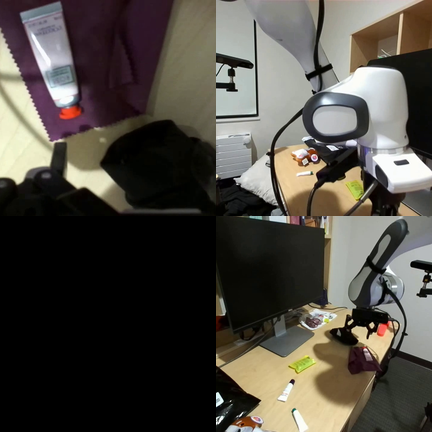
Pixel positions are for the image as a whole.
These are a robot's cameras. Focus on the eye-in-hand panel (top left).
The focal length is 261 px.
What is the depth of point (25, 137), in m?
0.23
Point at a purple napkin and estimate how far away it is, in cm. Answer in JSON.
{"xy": [99, 60], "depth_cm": 19.5}
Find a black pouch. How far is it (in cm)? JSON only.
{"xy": [152, 160], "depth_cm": 20.5}
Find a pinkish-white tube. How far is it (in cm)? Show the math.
Pixel: (51, 56)
Edge pixels: (39, 67), (72, 57)
Size in pixels = sqrt((72 - 39)**2 + (67 - 57)**2) = 34 px
Physical size ~ 2.6 cm
Distance from the camera = focal length * physical size / size in pixels = 261 * 2.6 / 34 = 20.0 cm
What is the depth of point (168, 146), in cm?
20.2
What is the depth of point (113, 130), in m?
0.22
